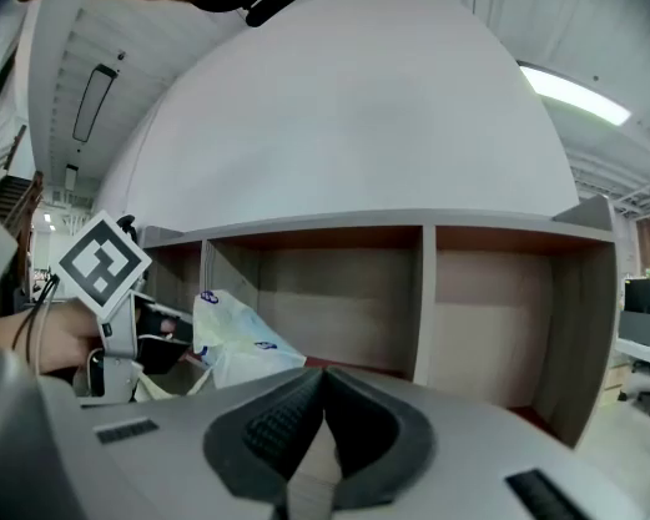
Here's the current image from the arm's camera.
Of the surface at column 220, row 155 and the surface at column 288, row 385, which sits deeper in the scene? surface at column 220, row 155
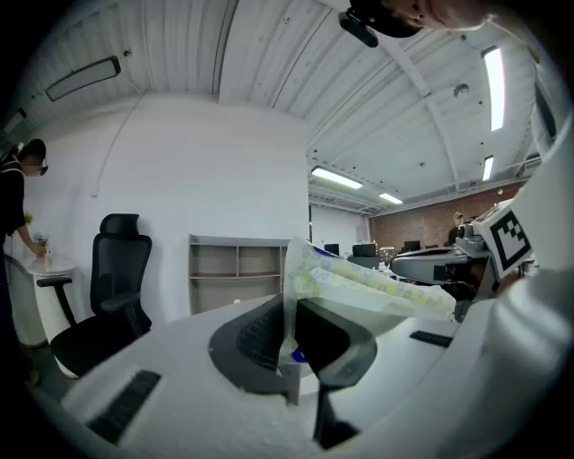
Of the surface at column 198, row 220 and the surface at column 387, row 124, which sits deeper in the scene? surface at column 387, row 124
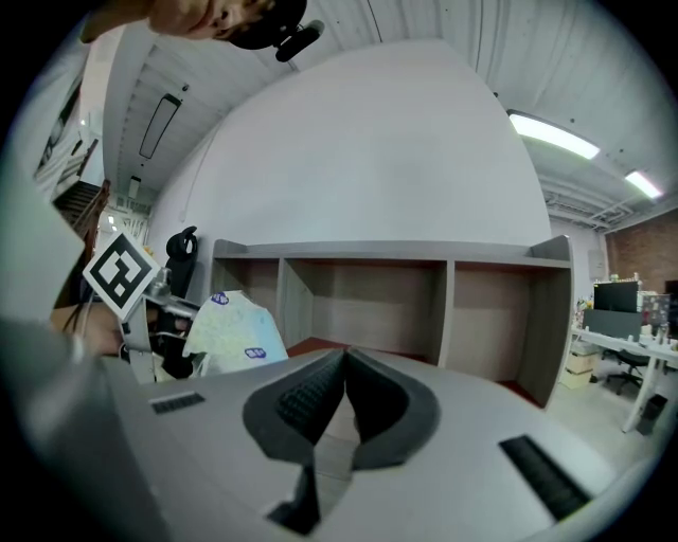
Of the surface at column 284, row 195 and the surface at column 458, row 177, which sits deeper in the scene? surface at column 284, row 195
